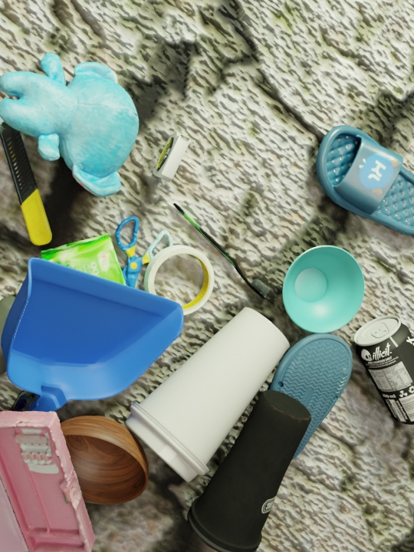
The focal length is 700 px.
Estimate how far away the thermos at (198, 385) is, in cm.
93.1
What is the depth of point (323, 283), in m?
0.959
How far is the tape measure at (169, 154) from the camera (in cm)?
89.8
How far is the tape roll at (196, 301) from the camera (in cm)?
94.0
